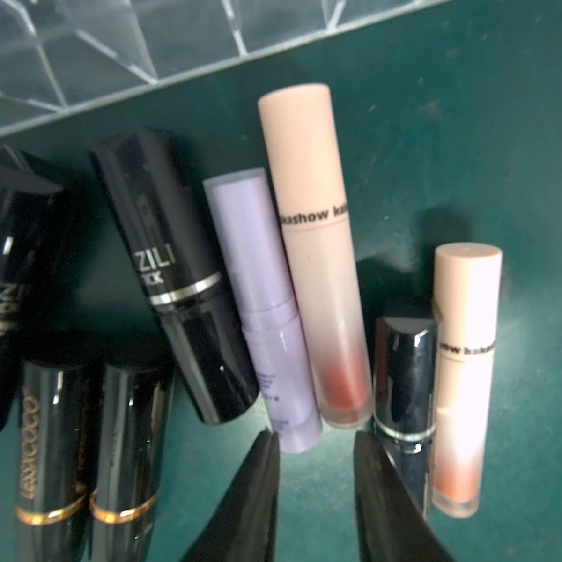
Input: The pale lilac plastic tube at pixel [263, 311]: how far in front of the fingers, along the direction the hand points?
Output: 12 mm
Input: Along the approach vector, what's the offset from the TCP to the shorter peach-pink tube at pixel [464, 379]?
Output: 12 mm
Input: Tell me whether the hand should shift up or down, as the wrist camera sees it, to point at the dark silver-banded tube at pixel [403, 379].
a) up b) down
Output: a
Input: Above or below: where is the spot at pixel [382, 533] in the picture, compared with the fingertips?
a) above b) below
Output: b
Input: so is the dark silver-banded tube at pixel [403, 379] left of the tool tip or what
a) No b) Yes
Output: a
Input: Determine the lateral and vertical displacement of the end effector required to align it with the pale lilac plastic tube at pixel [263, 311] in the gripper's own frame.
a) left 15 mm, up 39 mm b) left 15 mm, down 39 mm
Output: a
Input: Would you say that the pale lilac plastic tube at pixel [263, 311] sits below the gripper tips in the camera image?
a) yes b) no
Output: b
